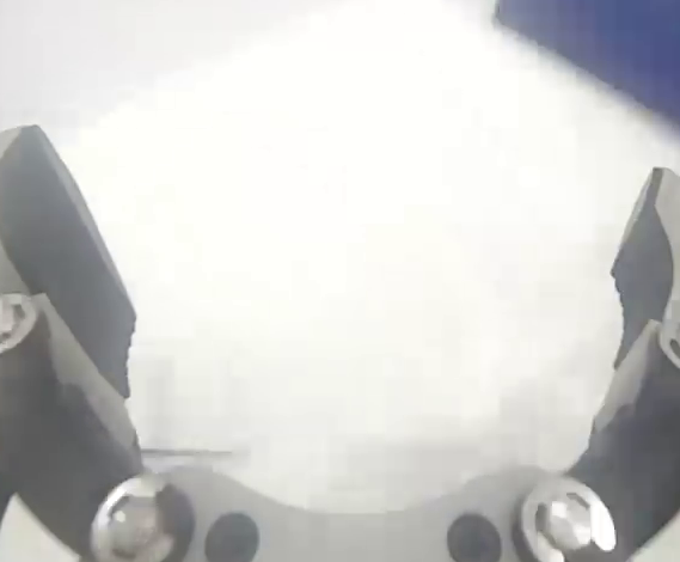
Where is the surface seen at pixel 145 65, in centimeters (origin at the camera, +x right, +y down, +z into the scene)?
(-55.4, -59.8, 154.3)

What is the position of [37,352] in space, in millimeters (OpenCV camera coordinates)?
(-39, 9, 78)

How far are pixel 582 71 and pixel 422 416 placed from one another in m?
0.458

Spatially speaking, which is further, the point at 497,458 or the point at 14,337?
the point at 497,458

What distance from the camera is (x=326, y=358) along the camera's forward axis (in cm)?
42.6

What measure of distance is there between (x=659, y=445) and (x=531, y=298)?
38.6 cm

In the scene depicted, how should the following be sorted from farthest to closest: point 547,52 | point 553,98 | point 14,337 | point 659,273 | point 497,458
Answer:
point 547,52, point 553,98, point 497,458, point 659,273, point 14,337

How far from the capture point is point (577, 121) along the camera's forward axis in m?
0.539

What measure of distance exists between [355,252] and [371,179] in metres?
0.076

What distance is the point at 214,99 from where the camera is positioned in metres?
0.551

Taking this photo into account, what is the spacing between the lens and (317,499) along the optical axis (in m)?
0.384

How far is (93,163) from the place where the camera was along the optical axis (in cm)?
51.0

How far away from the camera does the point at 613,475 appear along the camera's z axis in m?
0.073

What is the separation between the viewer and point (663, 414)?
0.263 feet

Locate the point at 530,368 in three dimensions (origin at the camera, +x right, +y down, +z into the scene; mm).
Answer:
(135, 61, 423)

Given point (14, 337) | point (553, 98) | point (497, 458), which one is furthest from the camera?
point (553, 98)

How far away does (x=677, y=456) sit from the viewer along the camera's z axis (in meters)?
0.077

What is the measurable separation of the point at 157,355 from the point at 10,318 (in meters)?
0.362

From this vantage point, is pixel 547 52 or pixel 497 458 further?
pixel 547 52

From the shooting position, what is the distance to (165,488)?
0.223 ft

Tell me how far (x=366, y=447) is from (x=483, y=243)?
18.4 centimetres

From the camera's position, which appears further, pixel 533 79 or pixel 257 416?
pixel 533 79
